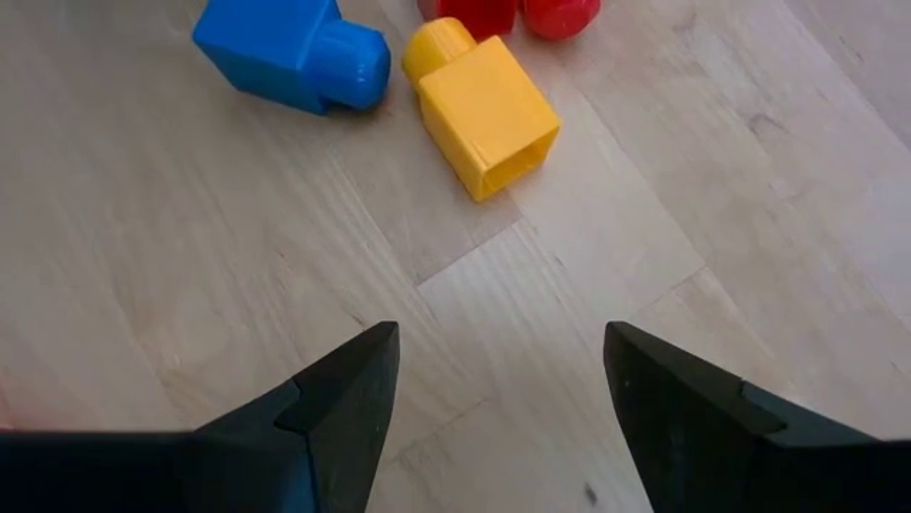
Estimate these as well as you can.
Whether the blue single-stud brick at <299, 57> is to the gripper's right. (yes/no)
No.

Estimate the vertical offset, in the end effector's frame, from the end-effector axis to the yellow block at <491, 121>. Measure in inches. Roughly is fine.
up by 2

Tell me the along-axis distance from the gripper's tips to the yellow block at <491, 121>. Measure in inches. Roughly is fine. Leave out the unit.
2

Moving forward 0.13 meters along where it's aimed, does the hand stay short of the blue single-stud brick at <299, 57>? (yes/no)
No.

